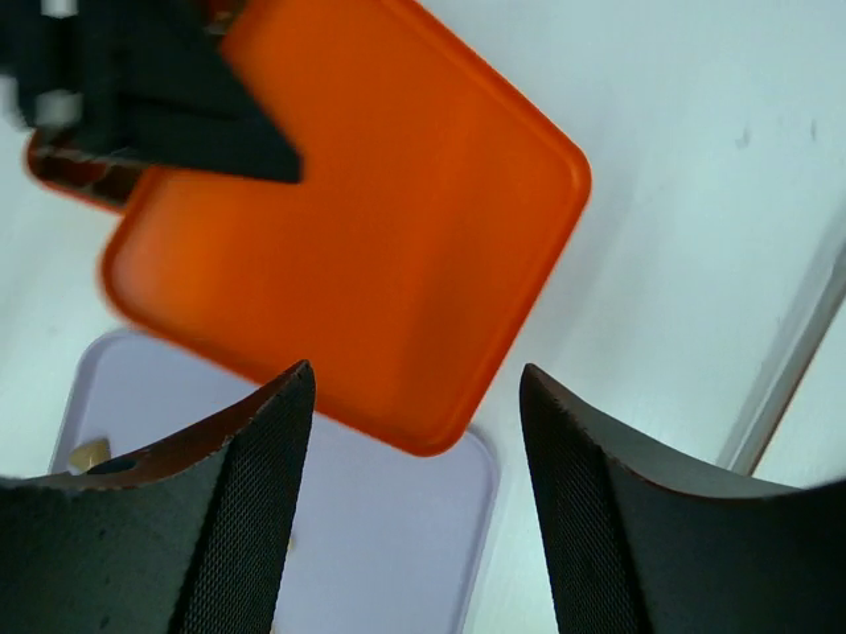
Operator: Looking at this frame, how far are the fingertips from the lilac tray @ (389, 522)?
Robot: I'd put it at 222 mm.
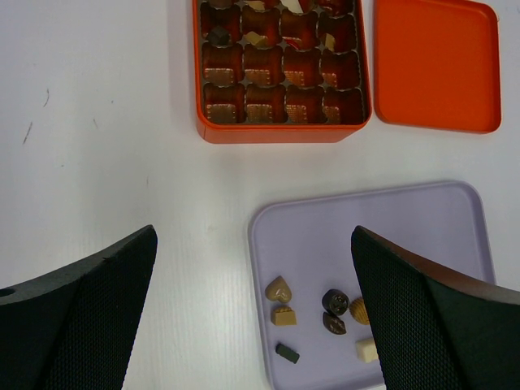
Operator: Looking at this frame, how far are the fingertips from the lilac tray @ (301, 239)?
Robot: I'd put it at 226 mm.
